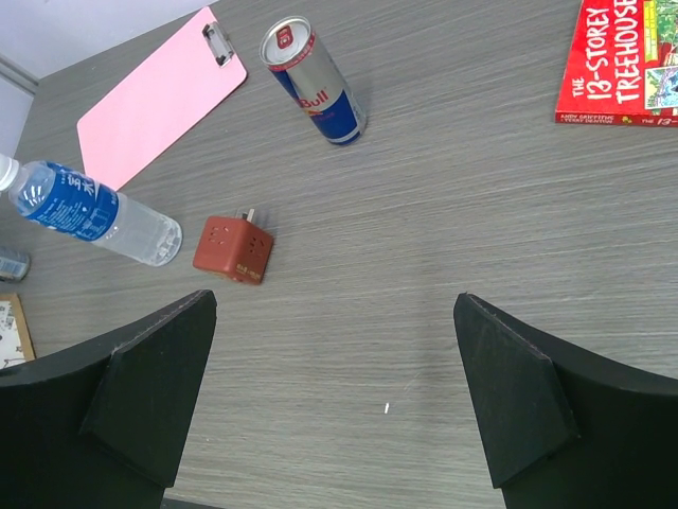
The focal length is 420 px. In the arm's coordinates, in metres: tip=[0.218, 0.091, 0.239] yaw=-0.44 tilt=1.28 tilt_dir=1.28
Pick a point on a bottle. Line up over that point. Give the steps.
Bottle: at (55, 196)
Going straight down, the gripper lands at: (455, 367)
Gap right in the picture ≈ -0.323 m
Gap up in the picture ≈ 0.151 m
Picture right, in the arm's axes = (cos(yaw), sin(yaw)) = (cos(-0.44), sin(-0.44)) = (0.905, -0.426)
Picture up, in the arm's axes = (-sin(yaw), cos(yaw)) = (0.426, 0.905)
Move = gap right × picture right + gap up × picture up = -0.323 × (0.905, -0.426) + 0.151 × (0.426, 0.905) = (-0.228, 0.274) m
New position = tip + move = (0.218, 0.091) + (-0.228, 0.274) = (-0.010, 0.365) m
Distance to move = √((-0.228)² + 0.274²) = 0.356 m
Lined up to begin with (within 0.02 m)? 0.356 ≥ 0.02, so no
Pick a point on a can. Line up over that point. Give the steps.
Can: at (292, 52)
Going straight down, the gripper lands at: (455, 367)
Gap right in the picture ≈ -0.086 m
Gap up in the picture ≈ 0.248 m
Picture right, in the arm's axes = (cos(yaw), sin(yaw)) = (cos(-0.44), sin(-0.44)) = (0.905, -0.426)
Picture up, in the arm's axes = (-sin(yaw), cos(yaw)) = (0.426, 0.905)
Move = gap right × picture right + gap up × picture up = -0.086 × (0.905, -0.426) + 0.248 × (0.426, 0.905) = (0.028, 0.261) m
New position = tip + move = (0.218, 0.091) + (0.028, 0.261) = (0.246, 0.352) m
Distance to move = √(0.028² + 0.261²) = 0.262 m
Lined up to begin with (within 0.02 m)? 0.262 ≥ 0.02, so no
